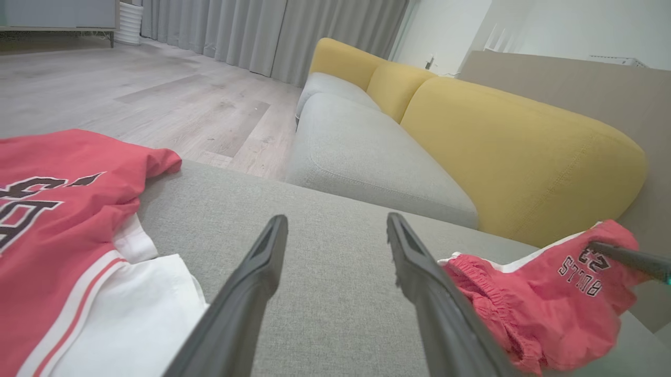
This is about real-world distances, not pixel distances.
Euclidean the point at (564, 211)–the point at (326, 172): 2.1 ft
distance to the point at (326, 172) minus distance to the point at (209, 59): -8.4 ft
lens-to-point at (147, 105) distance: 4.6 ft
